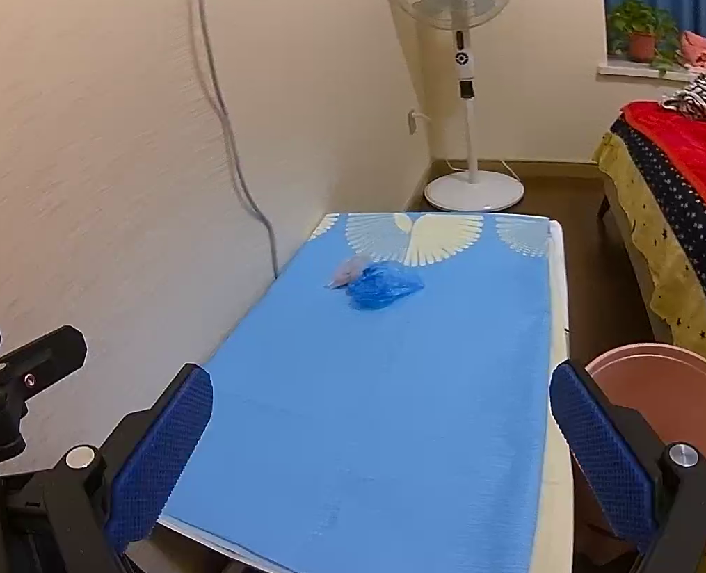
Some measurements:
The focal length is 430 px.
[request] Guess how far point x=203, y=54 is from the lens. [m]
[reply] 0.50
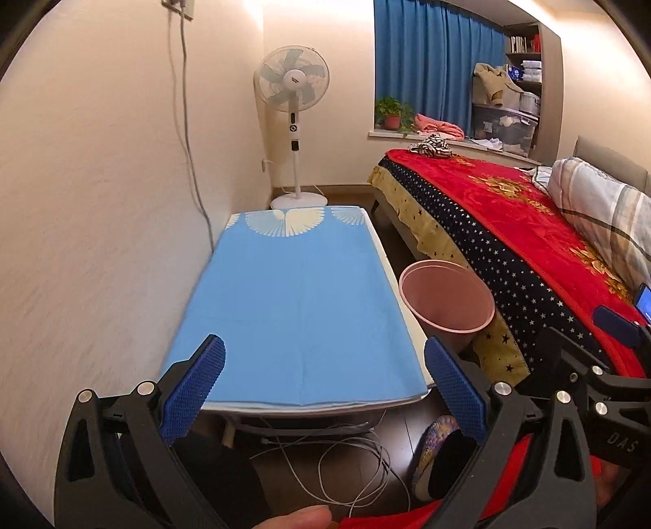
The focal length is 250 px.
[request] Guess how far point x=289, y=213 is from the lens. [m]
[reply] 0.85
